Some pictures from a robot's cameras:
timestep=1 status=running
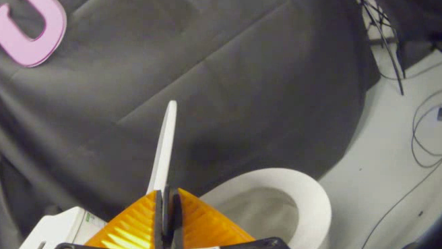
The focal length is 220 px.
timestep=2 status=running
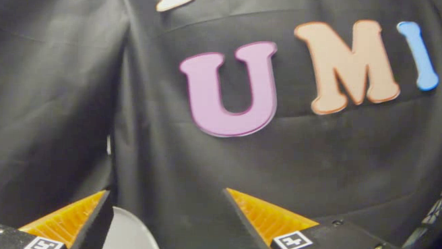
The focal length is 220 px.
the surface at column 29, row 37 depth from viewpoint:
37.6 cm.
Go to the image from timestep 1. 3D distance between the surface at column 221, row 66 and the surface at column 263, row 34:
14.9 cm.
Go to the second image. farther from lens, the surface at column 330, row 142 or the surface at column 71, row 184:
The surface at column 330, row 142.
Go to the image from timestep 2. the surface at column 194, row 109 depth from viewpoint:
66.1 cm.
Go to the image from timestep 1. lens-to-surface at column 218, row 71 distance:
51.8 cm.
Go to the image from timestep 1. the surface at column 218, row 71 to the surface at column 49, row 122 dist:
50.0 cm.
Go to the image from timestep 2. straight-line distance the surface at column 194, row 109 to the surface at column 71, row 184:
43.2 cm.
